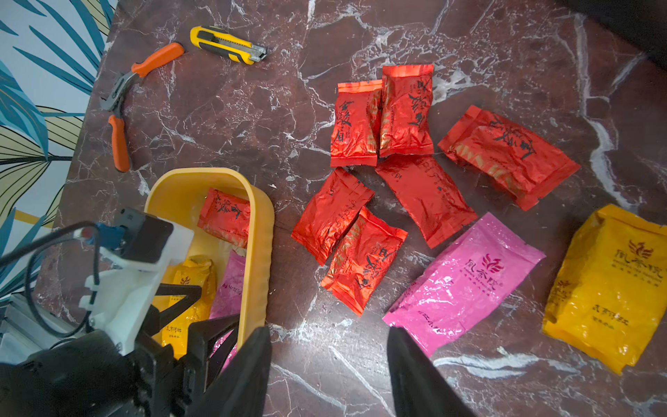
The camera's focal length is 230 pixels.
Grasp planning: width of the red tea bag located at (371,242)? Answer in a sentence. I'd estimate 5.4 centimetres.
What's the red sachet located at (526,165)'s width? Answer in a sentence. It measures about 5.2 centimetres.
What is the maximum extent of the red tea bag located at (371,242)? Answer in a sentence. I'd put the red tea bag located at (371,242) at 9.3 centimetres.
Could you figure out which of the yellow tea bag located at (195,270) and the red sachet located at (526,165) is farther away? Answer in a sentence. I think the yellow tea bag.
